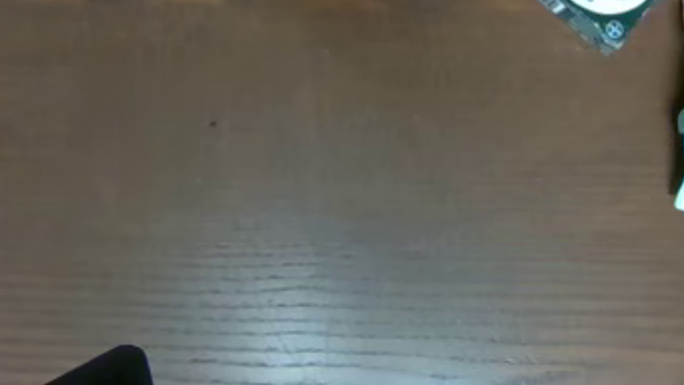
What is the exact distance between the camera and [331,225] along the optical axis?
31.7cm

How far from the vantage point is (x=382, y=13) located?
0.998 feet

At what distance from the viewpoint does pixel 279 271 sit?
1.051ft

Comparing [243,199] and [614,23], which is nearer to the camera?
[614,23]

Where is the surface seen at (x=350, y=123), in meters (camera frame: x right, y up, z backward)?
(0.005, 0.033, -0.311)

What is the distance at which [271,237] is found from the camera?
0.318m

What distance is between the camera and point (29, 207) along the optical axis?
0.320m

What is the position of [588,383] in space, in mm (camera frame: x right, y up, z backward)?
(126, -99, -322)

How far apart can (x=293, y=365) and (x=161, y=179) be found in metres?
0.107

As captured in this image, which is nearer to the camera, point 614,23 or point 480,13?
point 614,23

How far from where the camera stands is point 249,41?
12.12 inches

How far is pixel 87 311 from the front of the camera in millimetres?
325

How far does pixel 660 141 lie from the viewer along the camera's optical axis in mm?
307

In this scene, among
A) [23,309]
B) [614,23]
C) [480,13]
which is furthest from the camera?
[23,309]

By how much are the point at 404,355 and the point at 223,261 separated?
0.319ft

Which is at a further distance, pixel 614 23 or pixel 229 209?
pixel 229 209

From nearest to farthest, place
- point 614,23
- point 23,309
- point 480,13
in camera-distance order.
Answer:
point 614,23 → point 480,13 → point 23,309

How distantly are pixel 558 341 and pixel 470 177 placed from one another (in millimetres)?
96

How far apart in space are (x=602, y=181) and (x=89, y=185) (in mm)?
242

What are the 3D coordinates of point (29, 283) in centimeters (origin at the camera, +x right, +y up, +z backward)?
(-13.8, -4.0, -32.4)

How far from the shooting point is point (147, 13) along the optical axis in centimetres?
30.8

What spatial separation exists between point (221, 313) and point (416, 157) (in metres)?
0.117

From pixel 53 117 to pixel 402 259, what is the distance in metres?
0.169
